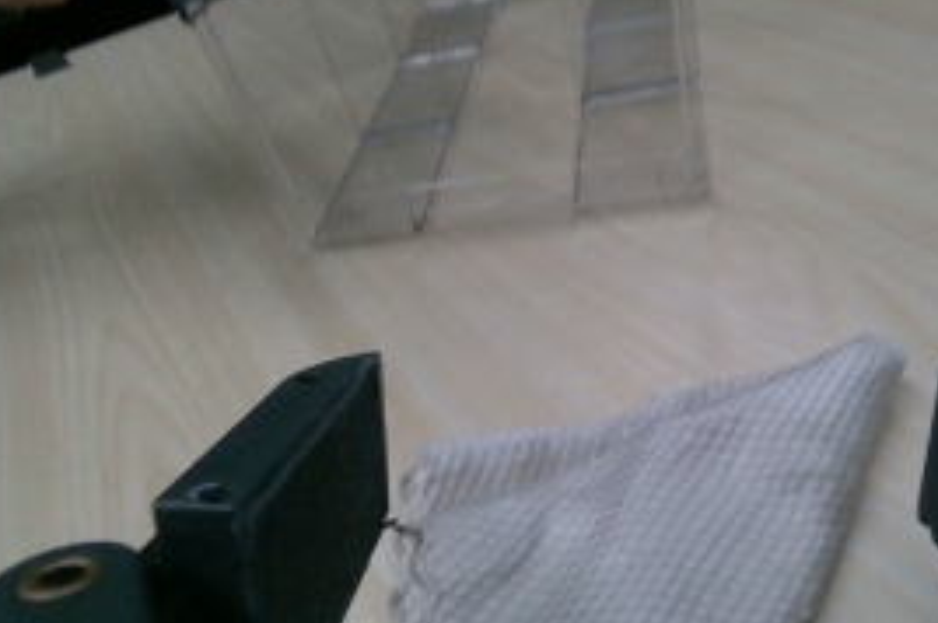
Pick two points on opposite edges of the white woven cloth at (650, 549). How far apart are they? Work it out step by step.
Actual size ≈ 8.4 cm
Opposite edges: (414, 549), (838, 549)
Size in the image = 838 − 414 = 424 px
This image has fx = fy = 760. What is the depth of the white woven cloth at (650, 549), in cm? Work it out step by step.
Depth = focal length × actual size ÷ size in the image = 760 × 8.4 ÷ 424 = 15.1 cm
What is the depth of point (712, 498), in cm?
15.8
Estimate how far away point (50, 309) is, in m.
0.276
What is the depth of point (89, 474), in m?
0.211
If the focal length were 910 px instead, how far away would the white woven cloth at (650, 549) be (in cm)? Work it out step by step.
Depth = focal length × actual size ÷ size in the image = 910 × 8.4 ÷ 424 = 18.0 cm
